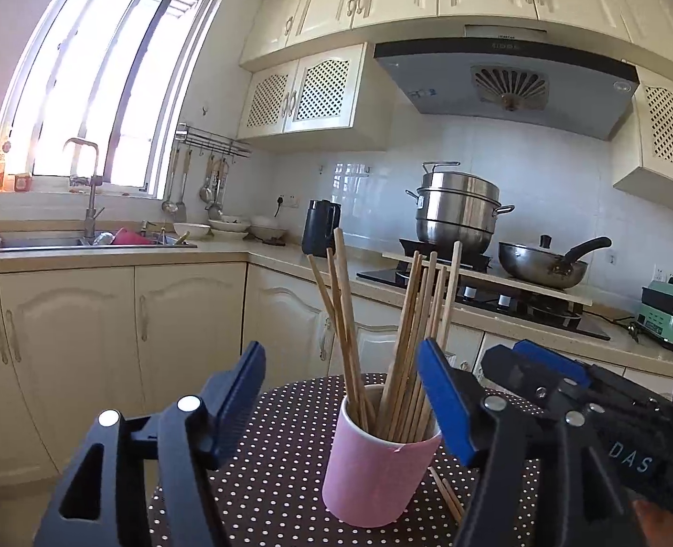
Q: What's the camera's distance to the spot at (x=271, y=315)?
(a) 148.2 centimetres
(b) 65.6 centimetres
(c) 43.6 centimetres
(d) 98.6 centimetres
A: d
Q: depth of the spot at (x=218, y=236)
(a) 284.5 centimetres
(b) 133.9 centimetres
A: b
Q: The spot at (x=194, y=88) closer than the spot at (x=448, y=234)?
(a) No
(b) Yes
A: a
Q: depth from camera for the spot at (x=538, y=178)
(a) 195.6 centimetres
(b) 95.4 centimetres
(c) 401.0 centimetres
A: b
